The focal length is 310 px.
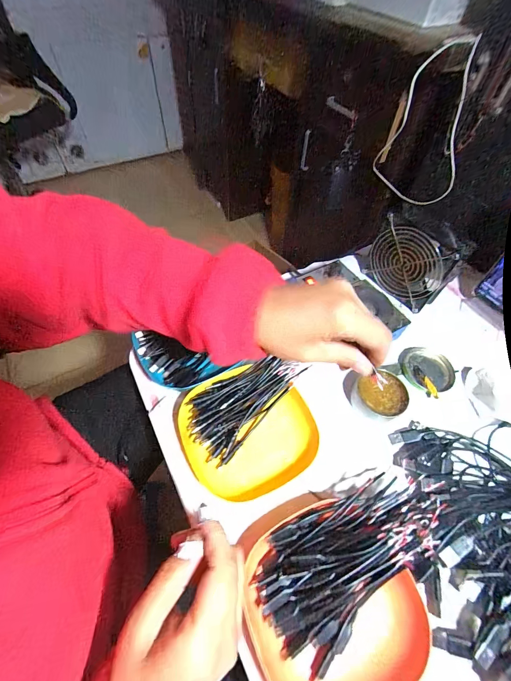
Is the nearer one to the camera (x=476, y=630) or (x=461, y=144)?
(x=476, y=630)

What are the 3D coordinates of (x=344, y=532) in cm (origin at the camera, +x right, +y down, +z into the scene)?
(8.2, 17.6, 28.2)

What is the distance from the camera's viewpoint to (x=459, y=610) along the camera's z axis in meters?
0.278

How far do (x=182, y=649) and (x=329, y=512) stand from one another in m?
0.161

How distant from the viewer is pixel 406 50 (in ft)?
1.535

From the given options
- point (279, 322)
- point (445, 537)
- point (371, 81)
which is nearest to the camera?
point (279, 322)

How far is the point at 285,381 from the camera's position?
365mm

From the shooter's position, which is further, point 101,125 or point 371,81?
point 101,125

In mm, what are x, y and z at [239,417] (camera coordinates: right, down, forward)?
(-18, 89, 351)

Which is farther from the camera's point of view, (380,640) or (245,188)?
(245,188)

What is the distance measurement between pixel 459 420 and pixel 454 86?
49.6 cm

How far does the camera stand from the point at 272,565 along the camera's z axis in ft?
0.900

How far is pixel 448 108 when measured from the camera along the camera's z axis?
49.4 centimetres

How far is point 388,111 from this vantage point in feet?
1.822

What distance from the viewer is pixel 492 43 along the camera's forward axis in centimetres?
40.8

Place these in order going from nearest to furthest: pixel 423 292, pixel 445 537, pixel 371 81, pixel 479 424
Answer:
1. pixel 445 537
2. pixel 479 424
3. pixel 423 292
4. pixel 371 81

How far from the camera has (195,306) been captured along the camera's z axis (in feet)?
0.728

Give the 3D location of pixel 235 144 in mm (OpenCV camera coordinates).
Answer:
(-67, -654, 1024)

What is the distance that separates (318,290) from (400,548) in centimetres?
23.8

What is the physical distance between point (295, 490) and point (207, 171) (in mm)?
1049

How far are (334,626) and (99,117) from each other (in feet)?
5.024

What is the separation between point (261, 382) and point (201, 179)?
0.987m

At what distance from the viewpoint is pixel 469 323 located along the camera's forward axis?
19.48 inches
